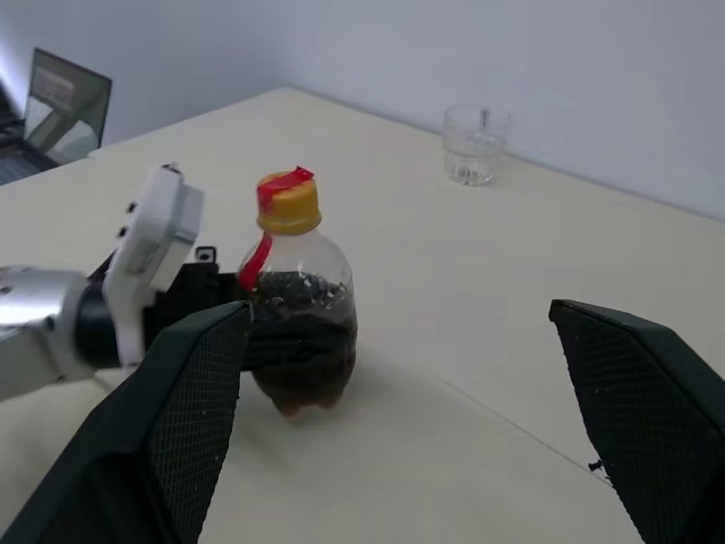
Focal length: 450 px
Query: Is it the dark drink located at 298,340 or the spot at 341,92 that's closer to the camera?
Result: The dark drink located at 298,340, it seems.
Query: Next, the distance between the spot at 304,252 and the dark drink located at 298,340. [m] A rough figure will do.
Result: The distance is about 0.05 metres.
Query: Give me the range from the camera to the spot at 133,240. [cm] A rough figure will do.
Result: Estimated at 18 centimetres.
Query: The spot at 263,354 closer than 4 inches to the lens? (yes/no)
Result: No
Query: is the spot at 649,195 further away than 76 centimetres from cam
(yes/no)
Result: No
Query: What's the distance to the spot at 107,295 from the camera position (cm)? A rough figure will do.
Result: Roughly 19 centimetres from the viewpoint.
